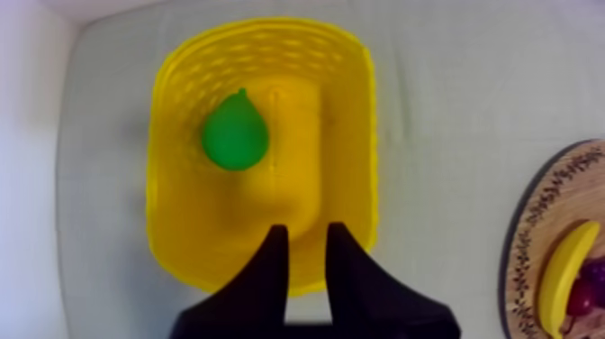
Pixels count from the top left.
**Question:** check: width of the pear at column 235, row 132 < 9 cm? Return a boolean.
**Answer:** true

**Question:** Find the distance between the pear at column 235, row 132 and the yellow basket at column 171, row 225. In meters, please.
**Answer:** around 0.105 m

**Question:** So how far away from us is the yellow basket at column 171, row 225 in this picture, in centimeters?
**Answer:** around 30.1 cm

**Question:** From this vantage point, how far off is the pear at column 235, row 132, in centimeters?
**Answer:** around 31.9 cm

